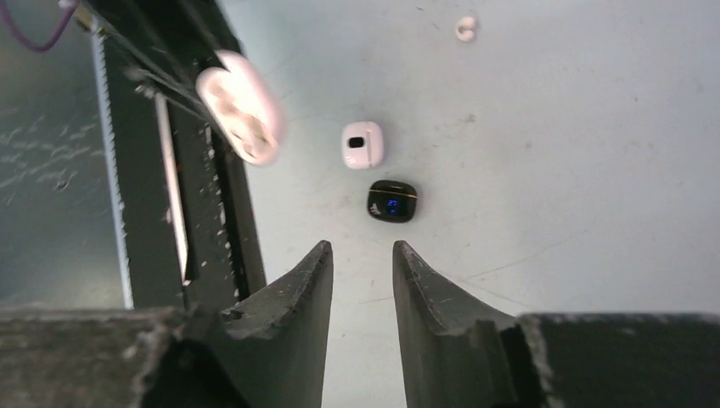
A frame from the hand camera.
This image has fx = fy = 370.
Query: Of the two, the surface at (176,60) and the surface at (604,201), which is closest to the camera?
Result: surface at (176,60)
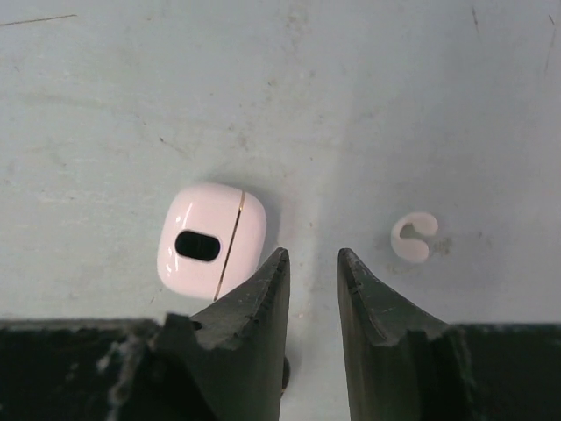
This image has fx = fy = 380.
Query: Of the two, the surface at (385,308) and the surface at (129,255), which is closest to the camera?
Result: surface at (385,308)
